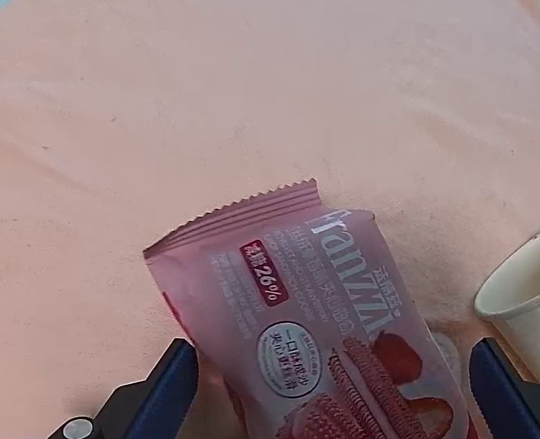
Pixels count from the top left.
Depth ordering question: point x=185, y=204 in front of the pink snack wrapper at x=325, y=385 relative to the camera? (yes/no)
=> no
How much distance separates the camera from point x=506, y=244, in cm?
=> Depth: 16 centimeters.
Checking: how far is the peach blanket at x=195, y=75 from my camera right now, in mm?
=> It's 175 millimeters away.
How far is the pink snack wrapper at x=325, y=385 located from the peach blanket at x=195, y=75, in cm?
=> Just about 14 centimeters.
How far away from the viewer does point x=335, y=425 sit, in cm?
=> The depth is 10 centimeters.
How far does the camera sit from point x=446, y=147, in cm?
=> Somewhere near 18 centimeters.
